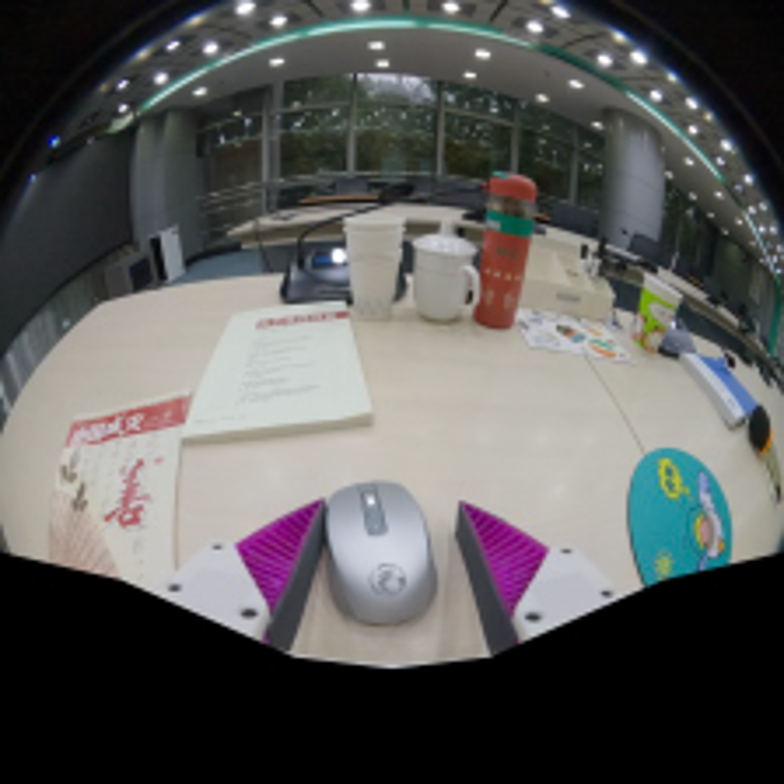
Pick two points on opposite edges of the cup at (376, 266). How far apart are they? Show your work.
Physical span: about 5.9 cm
Endpoints: (351, 266), (397, 266)
Span in the image = 397 - 351 = 46 px
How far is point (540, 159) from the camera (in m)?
3.682
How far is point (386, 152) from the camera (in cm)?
371.9
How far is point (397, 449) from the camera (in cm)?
24.7
